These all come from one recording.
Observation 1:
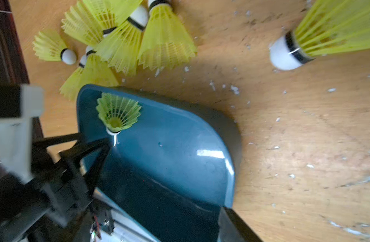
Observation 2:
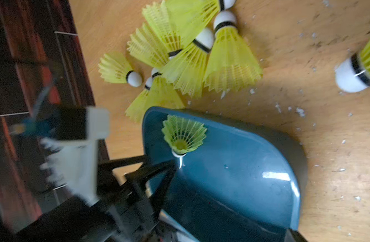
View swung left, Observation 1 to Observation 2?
yes
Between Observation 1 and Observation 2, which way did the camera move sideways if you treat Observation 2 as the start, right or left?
right
